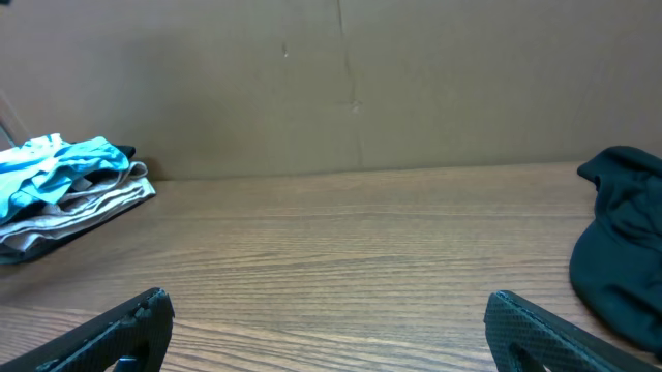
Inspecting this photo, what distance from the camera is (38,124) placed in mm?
772

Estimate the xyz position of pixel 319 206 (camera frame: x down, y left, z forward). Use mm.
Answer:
(35, 14, 553)

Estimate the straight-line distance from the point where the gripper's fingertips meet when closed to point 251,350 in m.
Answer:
0.26

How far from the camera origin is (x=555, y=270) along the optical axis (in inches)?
13.51

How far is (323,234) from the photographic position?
473 mm

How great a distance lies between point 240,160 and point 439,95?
1.330 ft

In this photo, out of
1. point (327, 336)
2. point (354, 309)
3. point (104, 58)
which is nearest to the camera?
point (327, 336)

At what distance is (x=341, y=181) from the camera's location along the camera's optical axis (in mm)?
624

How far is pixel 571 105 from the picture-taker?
1.701 ft

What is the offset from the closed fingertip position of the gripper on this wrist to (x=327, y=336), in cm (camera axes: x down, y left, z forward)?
(10.8, 0.0, 22.1)

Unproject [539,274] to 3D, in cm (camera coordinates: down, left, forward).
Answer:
(9.2, -21.8, 34.2)

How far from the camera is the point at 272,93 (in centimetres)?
60.2

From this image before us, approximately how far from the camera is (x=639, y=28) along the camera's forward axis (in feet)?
1.49

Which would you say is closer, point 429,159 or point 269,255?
point 269,255

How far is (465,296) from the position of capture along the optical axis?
33.2 centimetres

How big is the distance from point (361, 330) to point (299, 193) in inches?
12.78

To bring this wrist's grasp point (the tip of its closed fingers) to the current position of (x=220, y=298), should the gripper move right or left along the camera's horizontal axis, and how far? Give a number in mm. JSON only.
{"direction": "left", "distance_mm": 124}

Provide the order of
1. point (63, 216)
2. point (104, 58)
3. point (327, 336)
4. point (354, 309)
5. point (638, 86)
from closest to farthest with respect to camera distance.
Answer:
point (327, 336), point (354, 309), point (638, 86), point (63, 216), point (104, 58)

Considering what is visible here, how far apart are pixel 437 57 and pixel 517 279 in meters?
0.35

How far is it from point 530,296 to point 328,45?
0.44 metres

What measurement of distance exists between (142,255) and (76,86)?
44.1cm

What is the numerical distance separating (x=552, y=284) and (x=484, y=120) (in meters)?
0.31

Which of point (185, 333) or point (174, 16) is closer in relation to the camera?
point (185, 333)

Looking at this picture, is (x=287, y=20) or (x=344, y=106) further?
(x=344, y=106)

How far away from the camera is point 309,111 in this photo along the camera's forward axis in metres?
0.61

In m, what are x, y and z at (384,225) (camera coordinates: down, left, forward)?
(0.057, -0.079, 0.469)

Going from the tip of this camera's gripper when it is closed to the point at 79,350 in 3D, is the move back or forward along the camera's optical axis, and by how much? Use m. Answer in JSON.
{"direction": "back", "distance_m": 0.033}
